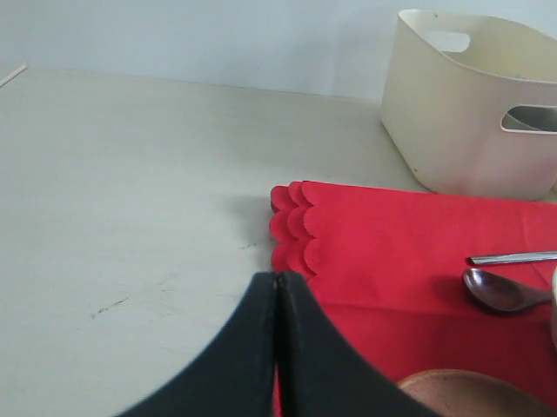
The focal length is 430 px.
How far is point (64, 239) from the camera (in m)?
0.371
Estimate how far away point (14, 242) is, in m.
0.363
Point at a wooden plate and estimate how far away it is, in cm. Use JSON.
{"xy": [453, 393], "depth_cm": 27.7}
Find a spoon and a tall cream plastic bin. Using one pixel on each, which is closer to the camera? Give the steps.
Spoon: pixel (498, 293), depth ≈ 34.7 cm
Tall cream plastic bin: pixel (447, 100), depth ≈ 42.4 cm
Comparison: 34.7 < 42.4
Answer: spoon
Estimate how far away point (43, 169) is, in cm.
45.0
